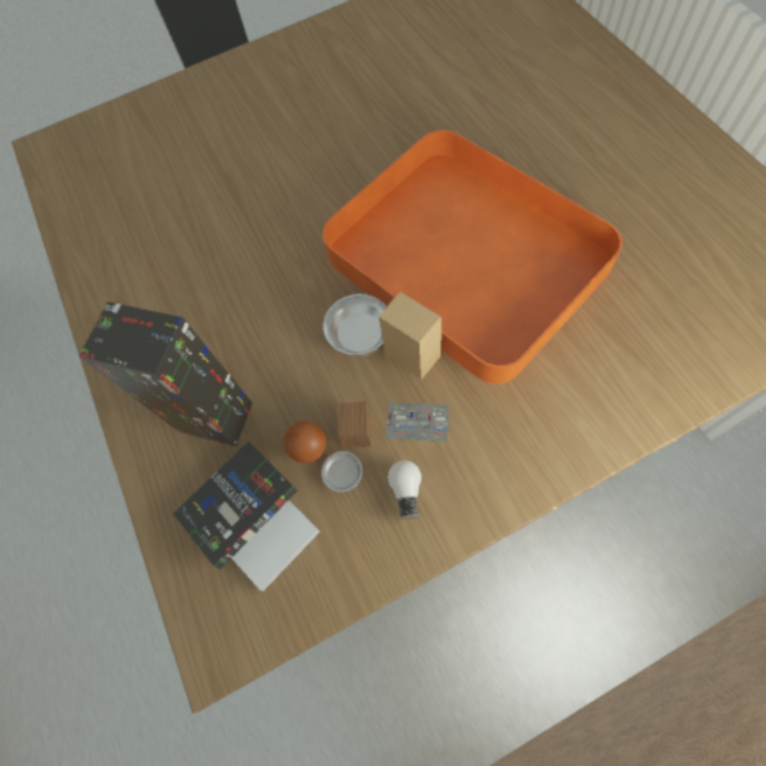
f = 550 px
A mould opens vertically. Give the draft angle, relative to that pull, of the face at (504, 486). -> 90 deg
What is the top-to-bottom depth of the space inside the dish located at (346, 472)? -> 0.7 cm
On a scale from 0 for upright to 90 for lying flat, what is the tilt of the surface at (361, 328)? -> 90 deg
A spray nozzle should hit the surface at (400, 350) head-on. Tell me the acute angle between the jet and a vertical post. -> 90 deg
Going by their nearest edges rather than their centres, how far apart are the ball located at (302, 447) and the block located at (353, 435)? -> 2.2 cm
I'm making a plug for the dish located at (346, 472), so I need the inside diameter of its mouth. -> 5.0 cm
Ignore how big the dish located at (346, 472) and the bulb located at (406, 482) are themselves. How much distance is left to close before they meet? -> 3.8 cm
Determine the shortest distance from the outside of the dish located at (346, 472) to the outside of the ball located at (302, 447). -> 1.0 cm
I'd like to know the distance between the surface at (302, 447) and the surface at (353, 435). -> 6.8 cm
